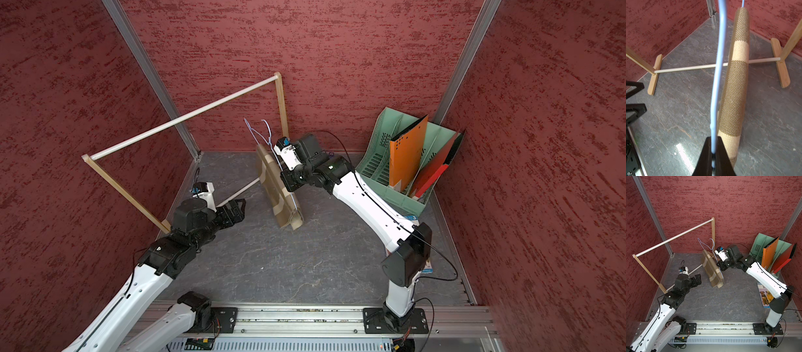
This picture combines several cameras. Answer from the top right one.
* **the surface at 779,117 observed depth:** 0.349 m.
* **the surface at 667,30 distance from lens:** 0.538 m.
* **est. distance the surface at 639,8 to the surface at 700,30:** 0.292 m.
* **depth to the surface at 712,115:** 0.079 m.
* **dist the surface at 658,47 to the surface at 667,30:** 0.101 m.
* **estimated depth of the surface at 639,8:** 0.407 m.
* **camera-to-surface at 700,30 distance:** 0.582 m.
